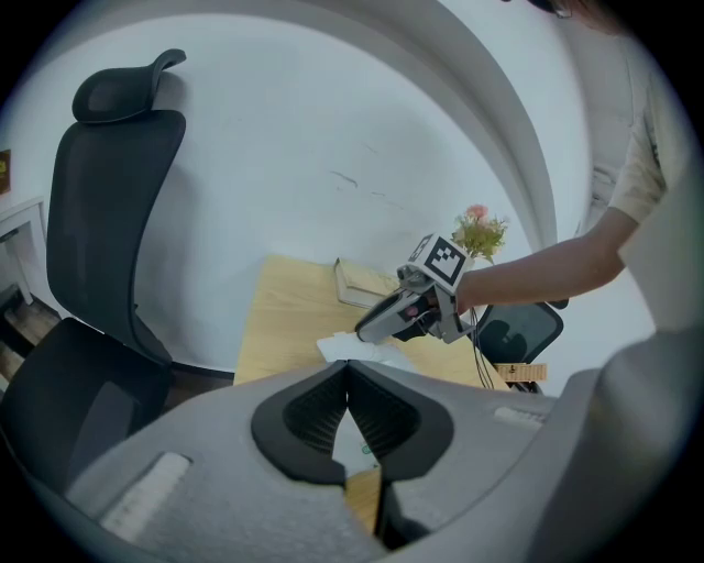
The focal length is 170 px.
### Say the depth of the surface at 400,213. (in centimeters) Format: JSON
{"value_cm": 48.5}

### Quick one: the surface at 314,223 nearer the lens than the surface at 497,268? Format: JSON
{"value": false}

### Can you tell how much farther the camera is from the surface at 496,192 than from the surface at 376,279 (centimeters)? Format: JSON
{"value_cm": 10.4}

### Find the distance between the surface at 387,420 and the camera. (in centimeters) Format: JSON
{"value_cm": 6.3}

